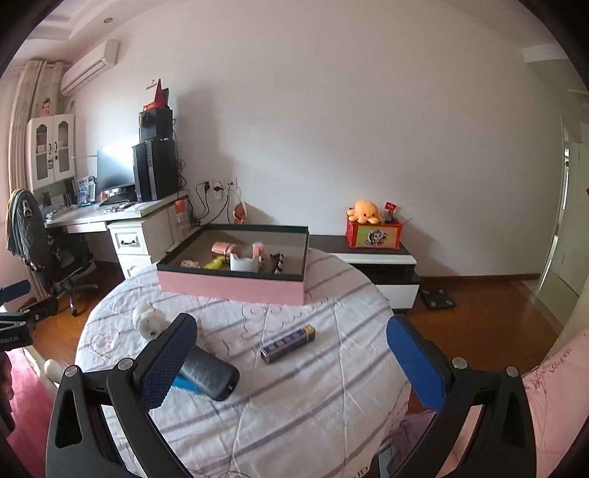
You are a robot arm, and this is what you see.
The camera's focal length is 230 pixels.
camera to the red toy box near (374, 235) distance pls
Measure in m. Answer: about 1.279 m
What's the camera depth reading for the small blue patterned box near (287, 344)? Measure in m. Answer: about 0.272 m
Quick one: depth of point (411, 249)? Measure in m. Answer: about 1.518 m
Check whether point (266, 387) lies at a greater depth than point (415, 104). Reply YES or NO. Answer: NO
